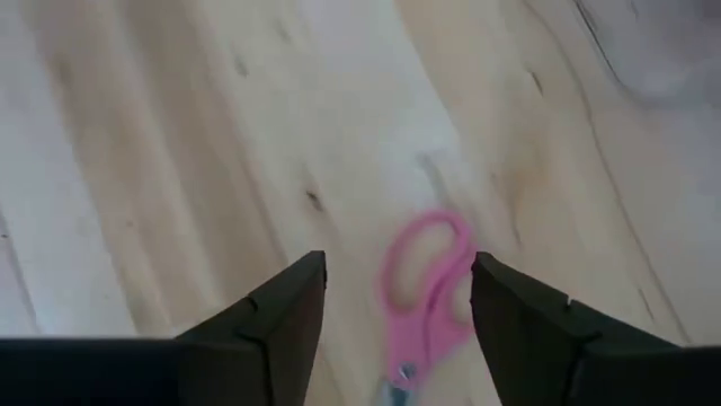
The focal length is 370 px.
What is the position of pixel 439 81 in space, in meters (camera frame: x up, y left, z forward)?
(0.058, -0.038, 0.174)

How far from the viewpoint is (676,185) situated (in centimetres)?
16.3

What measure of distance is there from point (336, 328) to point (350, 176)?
69mm

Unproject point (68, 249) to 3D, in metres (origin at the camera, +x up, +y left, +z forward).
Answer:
(-0.022, 0.141, 0.175)

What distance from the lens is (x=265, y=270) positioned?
169mm

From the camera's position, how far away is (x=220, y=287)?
6.67 inches

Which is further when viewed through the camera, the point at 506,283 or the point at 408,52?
the point at 408,52

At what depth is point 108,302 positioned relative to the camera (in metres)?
0.17

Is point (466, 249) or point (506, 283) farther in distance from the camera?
point (466, 249)

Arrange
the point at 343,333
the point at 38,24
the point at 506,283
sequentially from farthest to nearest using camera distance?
the point at 38,24 → the point at 343,333 → the point at 506,283

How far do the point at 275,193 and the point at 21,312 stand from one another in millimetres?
134

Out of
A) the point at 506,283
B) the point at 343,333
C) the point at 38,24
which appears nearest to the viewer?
the point at 506,283

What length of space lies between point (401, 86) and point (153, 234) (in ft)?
0.45

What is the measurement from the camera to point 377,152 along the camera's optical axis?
172 mm

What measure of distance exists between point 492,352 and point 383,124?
0.11 metres

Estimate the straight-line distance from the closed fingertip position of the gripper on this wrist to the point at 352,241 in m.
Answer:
0.06

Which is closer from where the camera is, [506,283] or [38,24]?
[506,283]

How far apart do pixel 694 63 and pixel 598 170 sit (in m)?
0.07

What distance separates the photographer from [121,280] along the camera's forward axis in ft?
0.57

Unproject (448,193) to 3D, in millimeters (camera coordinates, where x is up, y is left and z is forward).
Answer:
(5, -40, 168)

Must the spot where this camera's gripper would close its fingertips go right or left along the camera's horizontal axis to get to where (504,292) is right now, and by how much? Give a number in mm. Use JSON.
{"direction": "right", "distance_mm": 21}

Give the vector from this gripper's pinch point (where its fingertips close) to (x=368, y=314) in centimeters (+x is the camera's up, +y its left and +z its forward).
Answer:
(-3.0, 0.7, 5.5)

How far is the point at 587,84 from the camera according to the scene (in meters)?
0.17

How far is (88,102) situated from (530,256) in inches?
8.89

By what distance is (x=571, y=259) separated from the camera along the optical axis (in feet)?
0.53

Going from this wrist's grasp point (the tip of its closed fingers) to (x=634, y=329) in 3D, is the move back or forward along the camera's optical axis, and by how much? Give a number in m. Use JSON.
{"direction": "back", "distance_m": 0.047}

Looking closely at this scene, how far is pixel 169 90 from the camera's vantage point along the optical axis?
18.1cm
